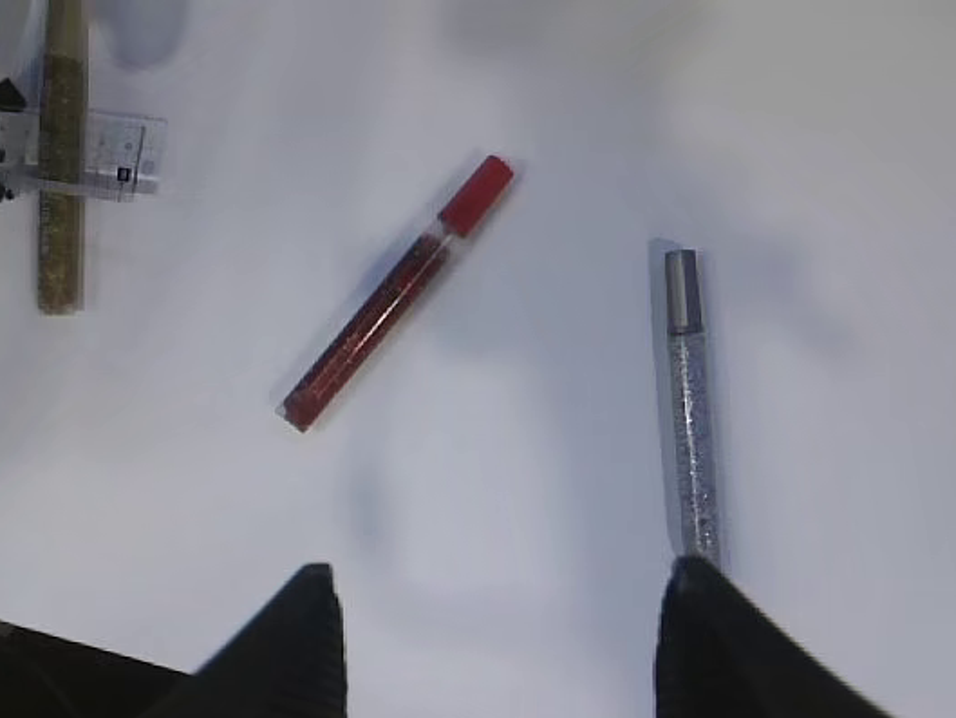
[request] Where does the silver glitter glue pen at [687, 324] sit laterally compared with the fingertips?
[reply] 7.8 centimetres right, more or less.
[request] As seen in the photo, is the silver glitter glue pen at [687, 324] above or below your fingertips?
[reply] The silver glitter glue pen at [687, 324] appears above the fingertips in the photo.
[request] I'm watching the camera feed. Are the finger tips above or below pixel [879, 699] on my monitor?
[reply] In the image, the finger tips are above pixel [879, 699].
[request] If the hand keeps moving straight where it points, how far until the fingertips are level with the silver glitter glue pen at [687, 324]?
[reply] Around 22.1 centimetres forward.
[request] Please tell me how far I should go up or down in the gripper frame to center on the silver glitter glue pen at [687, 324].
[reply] Shift 4.2 centimetres down.
